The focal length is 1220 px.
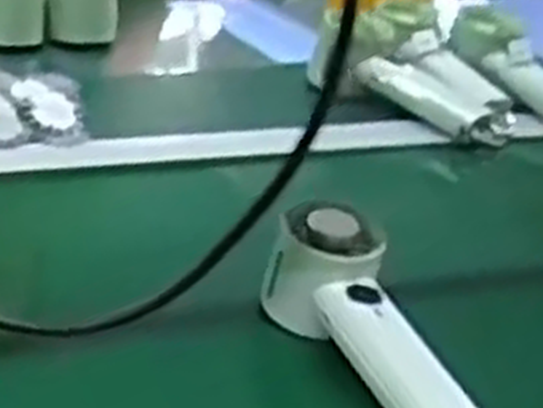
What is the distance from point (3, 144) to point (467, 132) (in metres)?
0.385

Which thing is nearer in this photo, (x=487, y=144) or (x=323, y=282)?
(x=323, y=282)

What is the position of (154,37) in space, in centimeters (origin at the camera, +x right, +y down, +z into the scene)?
(-13.9, -19.6, 144.0)

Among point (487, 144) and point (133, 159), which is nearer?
point (133, 159)

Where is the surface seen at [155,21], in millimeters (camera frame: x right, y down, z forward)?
(-137, -215, 1441)

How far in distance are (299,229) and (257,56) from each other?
48.2 cm

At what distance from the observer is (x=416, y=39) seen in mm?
1133

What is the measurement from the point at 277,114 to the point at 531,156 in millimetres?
241

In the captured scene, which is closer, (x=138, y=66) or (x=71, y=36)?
(x=71, y=36)

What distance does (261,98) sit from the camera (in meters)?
1.195

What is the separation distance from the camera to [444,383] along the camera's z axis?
0.652 metres

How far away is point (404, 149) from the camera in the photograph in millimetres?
1149

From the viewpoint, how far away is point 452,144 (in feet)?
3.452

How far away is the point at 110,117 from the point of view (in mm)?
1492

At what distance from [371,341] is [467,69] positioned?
0.477 meters

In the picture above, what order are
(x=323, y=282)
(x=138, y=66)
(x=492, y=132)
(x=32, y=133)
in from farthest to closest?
(x=138, y=66) > (x=492, y=132) > (x=32, y=133) > (x=323, y=282)

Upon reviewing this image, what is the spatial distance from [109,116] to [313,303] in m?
0.830

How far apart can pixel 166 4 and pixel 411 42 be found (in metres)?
0.395

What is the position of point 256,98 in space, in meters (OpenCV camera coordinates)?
(-0.015, -0.103, 1.201)

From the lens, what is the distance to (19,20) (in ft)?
3.625

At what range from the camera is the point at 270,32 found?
1218 millimetres

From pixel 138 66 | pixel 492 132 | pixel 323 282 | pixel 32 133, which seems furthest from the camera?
pixel 138 66

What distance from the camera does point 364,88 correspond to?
1.105 metres
